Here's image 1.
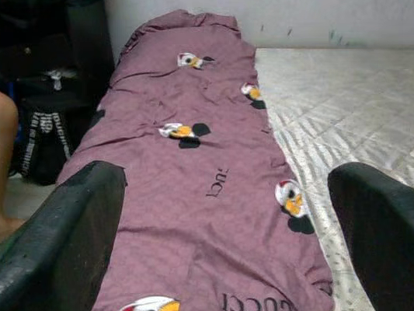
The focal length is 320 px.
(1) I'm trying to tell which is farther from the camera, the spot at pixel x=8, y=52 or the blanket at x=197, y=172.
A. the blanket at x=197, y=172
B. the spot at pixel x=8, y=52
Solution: B
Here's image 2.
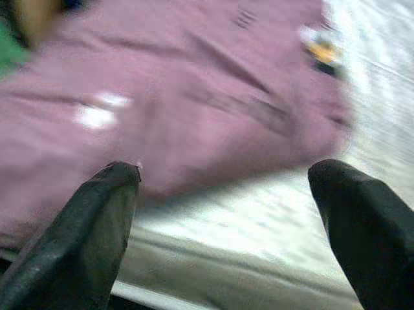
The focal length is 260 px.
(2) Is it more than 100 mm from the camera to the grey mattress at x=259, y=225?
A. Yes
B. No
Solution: A
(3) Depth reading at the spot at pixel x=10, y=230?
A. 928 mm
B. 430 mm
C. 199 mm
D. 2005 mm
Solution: C
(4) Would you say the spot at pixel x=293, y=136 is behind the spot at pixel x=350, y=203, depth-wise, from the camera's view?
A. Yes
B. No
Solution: A
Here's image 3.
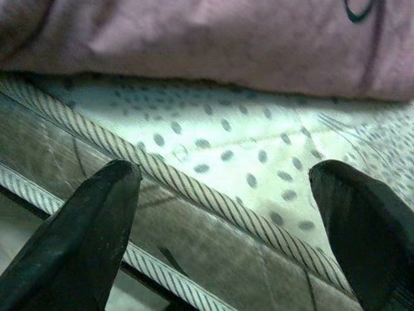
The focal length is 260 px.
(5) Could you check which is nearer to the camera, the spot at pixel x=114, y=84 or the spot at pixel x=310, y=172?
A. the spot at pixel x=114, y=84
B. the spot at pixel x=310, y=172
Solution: B
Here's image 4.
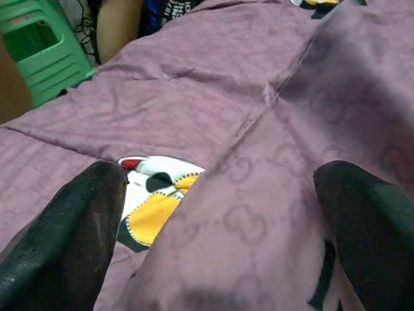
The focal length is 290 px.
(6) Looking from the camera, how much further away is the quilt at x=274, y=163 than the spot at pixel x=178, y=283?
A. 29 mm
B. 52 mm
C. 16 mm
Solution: A
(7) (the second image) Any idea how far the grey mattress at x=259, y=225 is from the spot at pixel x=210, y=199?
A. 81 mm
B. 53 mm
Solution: B
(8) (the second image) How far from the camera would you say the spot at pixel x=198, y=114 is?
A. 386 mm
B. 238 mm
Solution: B
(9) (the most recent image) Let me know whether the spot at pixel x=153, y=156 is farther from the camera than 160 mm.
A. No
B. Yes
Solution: B
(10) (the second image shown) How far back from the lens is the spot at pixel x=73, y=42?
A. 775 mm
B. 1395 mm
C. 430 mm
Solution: C
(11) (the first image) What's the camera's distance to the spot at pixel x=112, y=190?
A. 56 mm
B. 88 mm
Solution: B
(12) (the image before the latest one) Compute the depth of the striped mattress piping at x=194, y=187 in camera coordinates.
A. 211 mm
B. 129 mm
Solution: B
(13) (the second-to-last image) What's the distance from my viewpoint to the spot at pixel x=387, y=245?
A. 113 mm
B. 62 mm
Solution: B
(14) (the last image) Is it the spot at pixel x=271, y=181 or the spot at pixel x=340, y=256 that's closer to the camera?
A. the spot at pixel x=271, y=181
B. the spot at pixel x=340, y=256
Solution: B
